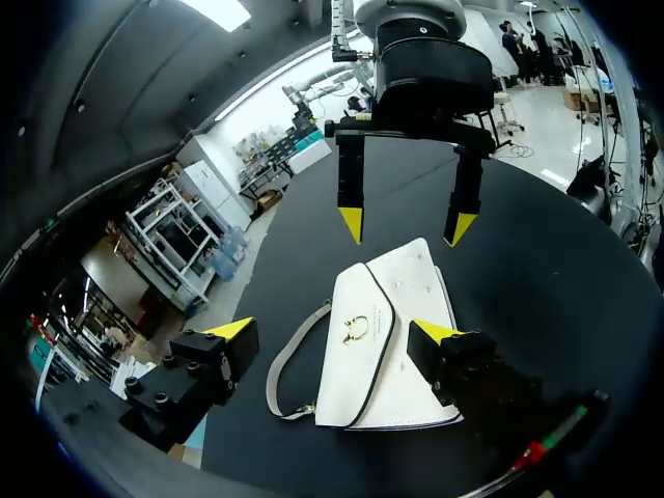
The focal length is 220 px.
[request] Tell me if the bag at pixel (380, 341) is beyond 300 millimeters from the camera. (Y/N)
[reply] N
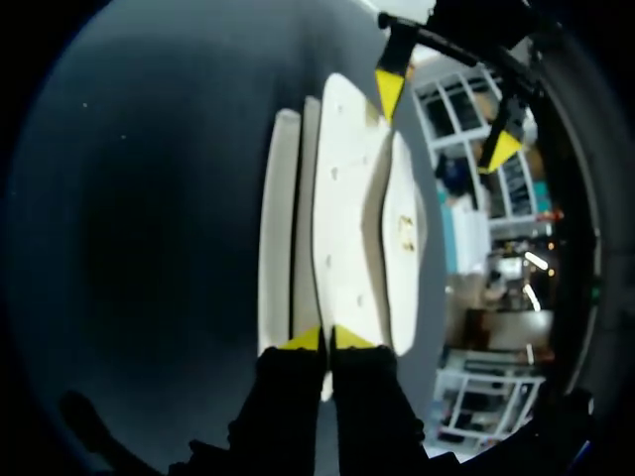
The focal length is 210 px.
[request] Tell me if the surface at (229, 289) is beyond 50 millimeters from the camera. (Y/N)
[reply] Y
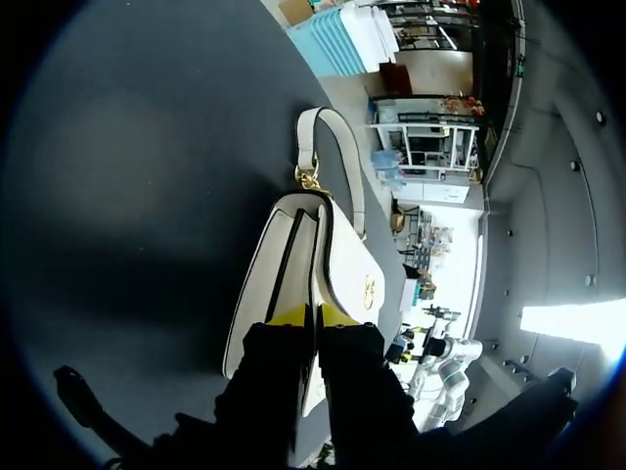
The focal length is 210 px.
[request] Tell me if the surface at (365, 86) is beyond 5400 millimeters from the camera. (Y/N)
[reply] N
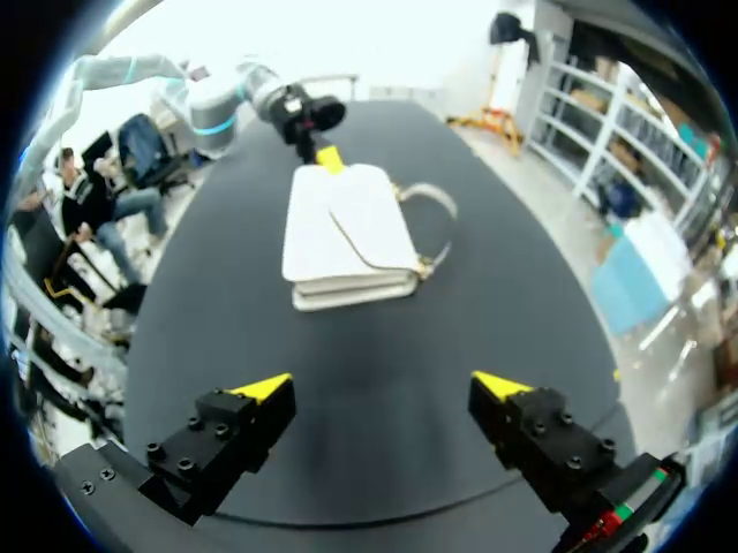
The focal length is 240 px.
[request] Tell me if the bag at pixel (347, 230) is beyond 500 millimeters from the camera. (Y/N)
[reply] N
